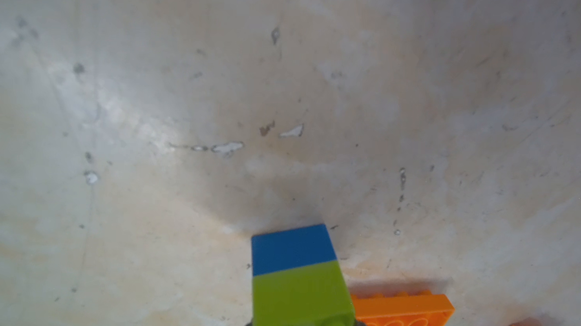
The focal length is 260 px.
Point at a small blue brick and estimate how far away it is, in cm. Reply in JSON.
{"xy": [300, 247], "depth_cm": 9.2}
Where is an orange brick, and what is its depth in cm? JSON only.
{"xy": [404, 321], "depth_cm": 13.4}
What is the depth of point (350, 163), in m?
0.085
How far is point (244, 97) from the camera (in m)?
0.068
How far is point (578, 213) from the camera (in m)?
0.127
